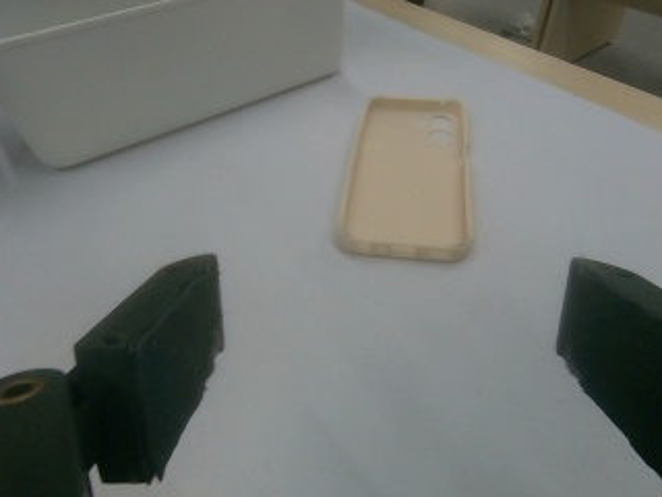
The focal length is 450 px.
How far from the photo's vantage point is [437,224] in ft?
0.922

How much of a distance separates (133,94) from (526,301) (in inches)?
11.60

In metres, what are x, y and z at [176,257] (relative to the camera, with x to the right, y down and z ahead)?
(-0.092, 0.006, 0.274)

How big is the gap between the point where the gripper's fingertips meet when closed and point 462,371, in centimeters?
12.5

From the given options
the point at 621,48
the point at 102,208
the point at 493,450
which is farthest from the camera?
the point at 621,48

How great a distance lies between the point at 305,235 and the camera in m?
0.281

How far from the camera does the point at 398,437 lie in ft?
0.639

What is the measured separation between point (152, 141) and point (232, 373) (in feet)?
0.716

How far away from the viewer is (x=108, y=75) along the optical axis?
307 millimetres

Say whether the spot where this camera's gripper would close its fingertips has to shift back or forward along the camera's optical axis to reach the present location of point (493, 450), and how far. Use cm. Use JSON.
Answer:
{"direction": "forward", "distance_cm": 7.7}

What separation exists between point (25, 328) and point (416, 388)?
0.677ft

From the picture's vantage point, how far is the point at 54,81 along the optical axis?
292 mm

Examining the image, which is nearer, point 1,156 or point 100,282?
point 100,282

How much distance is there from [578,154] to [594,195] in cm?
4.7

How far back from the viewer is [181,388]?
78 millimetres

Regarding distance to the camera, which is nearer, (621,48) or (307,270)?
(307,270)

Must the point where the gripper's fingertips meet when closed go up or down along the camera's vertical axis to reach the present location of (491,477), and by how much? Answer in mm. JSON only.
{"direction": "down", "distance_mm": 87}

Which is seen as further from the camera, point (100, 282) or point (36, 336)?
point (100, 282)

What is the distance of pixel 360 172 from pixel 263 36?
0.137 meters

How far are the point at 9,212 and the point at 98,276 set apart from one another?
0.323 feet

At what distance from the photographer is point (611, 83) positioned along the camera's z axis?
43.4cm

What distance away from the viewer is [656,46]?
1.925 m

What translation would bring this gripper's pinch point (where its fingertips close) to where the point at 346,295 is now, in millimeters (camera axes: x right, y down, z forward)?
(-5, 19, 136)

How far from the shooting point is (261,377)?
0.218 meters

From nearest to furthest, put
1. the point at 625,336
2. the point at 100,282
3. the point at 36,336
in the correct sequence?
the point at 625,336 < the point at 36,336 < the point at 100,282

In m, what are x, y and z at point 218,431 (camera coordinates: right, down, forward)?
(-0.050, 0.081, 0.202)

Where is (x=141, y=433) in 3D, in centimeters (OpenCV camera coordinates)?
(-2.8, 2.7, 6.7)
